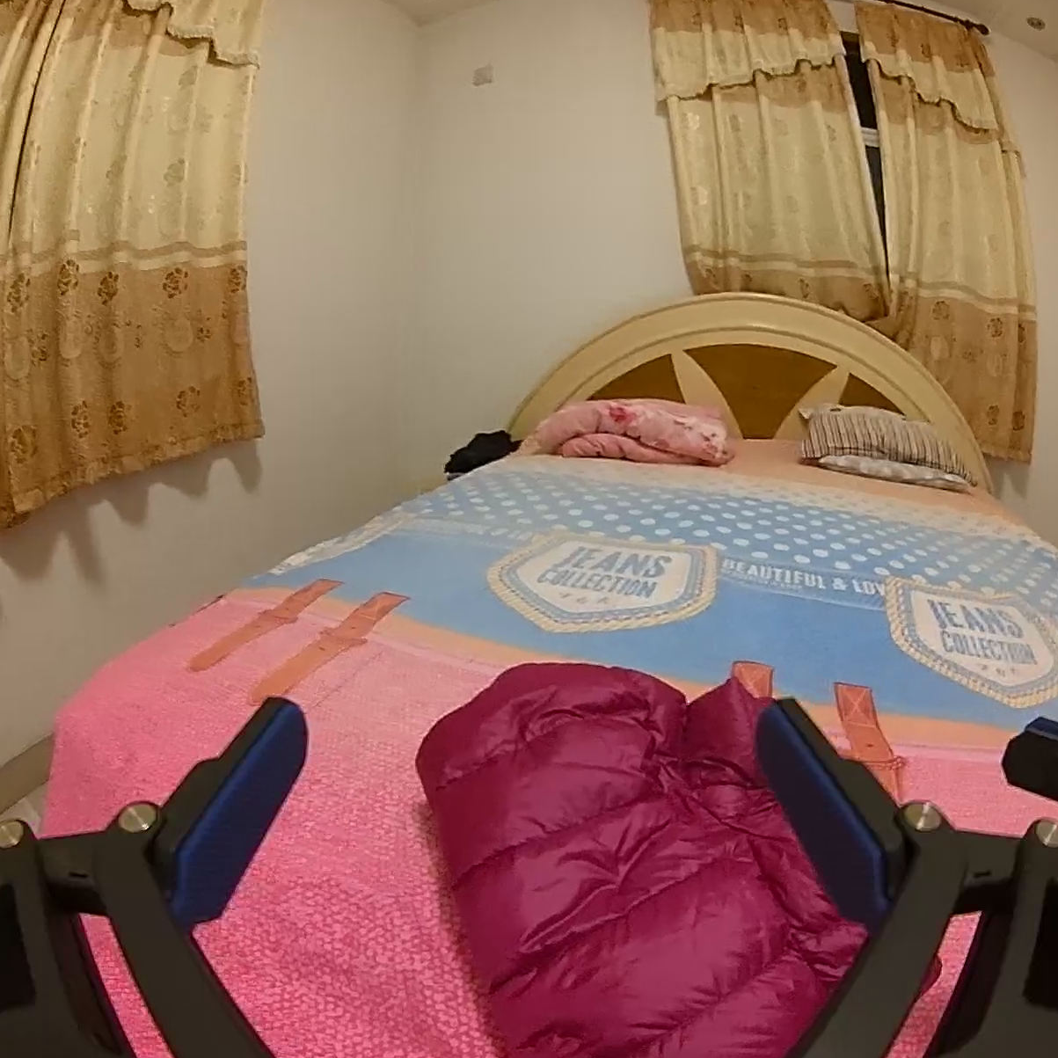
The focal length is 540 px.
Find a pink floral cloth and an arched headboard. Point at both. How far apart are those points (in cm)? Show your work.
Pink floral cloth: pixel (597, 429), depth ~ 146.7 cm
Arched headboard: pixel (759, 358), depth ~ 168.7 cm
Gap in the image plane ~ 70.5 cm
Depth gap = 168.7 - 146.7 = 22.0 cm
Straight-line distance = sqrt(gap in the image plane**2 + depth gap**2) = sqrt(70.5**2 + 22.0**2) = 73.9 cm
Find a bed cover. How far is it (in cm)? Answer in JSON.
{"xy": [915, 616], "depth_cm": 59.9}
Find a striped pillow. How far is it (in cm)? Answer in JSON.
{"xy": [837, 429], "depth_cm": 146.6}
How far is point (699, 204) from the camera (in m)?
1.599
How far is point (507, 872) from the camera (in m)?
0.242
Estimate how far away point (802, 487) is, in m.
1.210
